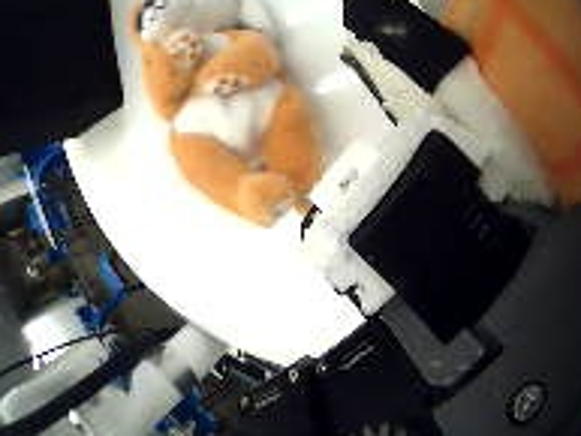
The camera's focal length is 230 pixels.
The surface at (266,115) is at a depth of 12.5 cm.
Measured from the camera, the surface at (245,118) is 12.0 cm away.
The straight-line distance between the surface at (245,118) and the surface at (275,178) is 4.8 cm.
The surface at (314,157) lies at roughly 12.4 cm from the camera.
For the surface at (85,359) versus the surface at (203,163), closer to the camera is the surface at (203,163).
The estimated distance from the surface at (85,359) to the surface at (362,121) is 646.3 cm.
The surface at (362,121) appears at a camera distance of 14.3 cm.
